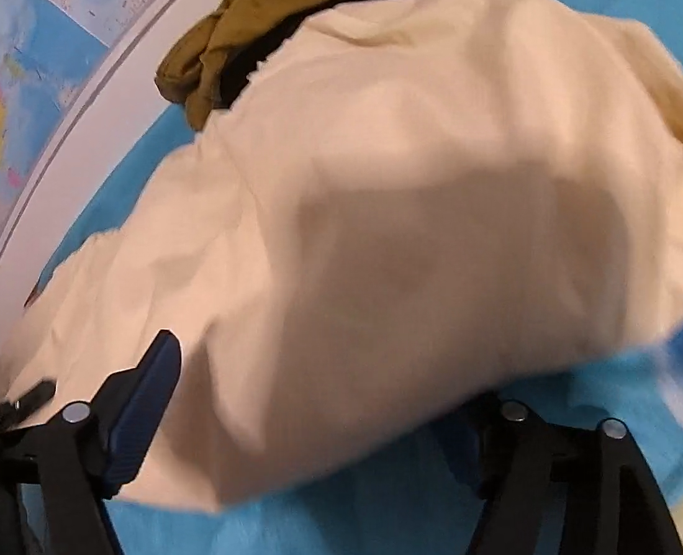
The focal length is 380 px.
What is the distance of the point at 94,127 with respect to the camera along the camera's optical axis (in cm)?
40.9

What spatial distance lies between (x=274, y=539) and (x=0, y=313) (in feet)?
2.90

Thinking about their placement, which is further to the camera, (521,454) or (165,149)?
(165,149)

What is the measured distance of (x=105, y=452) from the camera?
6.5cm

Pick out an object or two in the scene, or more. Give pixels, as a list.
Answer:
- cream garment [413,179]

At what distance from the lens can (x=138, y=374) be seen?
8.7cm

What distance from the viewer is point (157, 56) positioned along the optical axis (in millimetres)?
368

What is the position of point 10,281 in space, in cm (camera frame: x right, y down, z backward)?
(-65.6, 2.7, -56.0)

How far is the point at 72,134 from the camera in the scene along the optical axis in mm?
404

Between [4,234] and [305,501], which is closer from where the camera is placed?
[305,501]

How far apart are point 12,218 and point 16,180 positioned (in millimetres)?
87

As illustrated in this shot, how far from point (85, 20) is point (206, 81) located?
0.24 m

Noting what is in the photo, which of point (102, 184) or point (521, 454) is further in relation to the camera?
point (102, 184)

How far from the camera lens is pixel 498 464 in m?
0.07

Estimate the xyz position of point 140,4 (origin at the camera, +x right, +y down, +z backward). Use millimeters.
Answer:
(-222, -311, -313)

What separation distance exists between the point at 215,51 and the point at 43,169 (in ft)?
1.27

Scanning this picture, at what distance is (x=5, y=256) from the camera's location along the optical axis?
515 millimetres

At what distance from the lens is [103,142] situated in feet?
1.41
